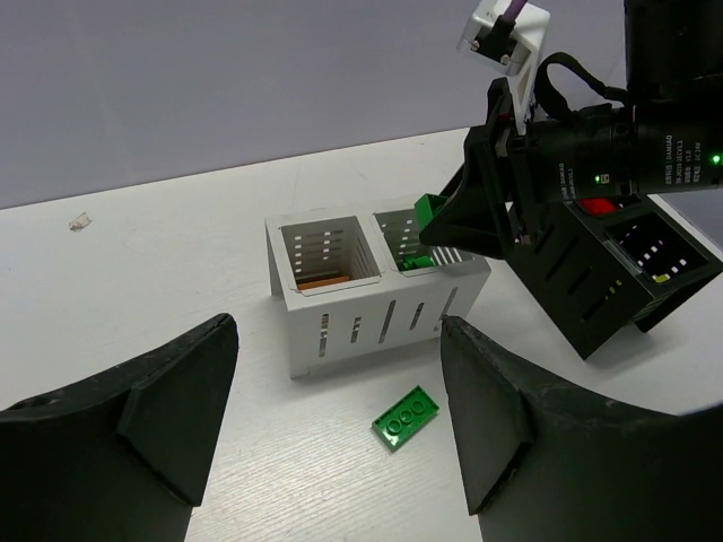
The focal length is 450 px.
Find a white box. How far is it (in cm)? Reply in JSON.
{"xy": [390, 307], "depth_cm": 40.1}
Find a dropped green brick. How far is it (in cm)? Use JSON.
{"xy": [415, 409], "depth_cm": 44.6}
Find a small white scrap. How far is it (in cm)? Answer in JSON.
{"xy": [81, 223], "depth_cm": 55.2}
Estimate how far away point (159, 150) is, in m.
0.58
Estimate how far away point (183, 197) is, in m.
0.59
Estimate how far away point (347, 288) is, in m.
0.37
